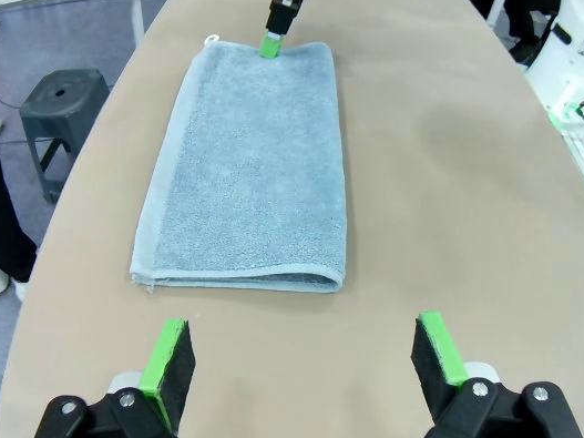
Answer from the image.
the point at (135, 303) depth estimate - 29.0 cm.
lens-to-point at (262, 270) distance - 31.0 cm.
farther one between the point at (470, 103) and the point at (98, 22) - The point at (98, 22).
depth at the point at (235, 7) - 58.8 cm.
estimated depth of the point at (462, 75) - 52.4 cm.
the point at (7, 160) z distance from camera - 150.6 cm.
